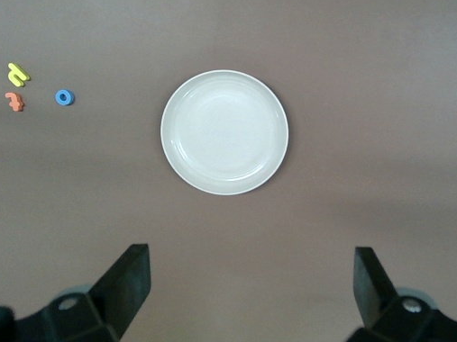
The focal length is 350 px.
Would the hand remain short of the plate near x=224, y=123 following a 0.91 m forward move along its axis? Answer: no
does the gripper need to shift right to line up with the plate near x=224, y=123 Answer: no
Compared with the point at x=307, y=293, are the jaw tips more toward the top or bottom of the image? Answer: top
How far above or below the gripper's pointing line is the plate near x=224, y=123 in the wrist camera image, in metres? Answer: up 0.020 m
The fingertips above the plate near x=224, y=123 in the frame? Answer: no
